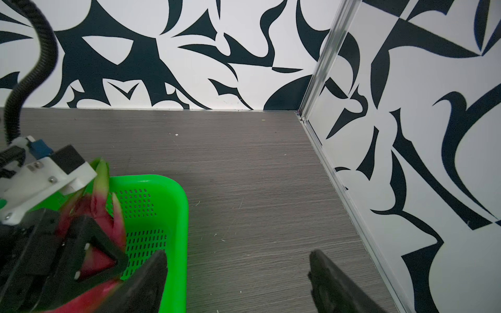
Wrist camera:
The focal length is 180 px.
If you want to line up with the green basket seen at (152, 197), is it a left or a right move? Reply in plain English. Left, judging by the image.
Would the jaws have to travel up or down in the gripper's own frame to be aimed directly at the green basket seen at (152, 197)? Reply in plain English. Move down.
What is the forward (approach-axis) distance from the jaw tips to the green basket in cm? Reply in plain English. The green basket: 17.9cm.
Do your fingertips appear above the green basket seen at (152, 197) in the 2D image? No.
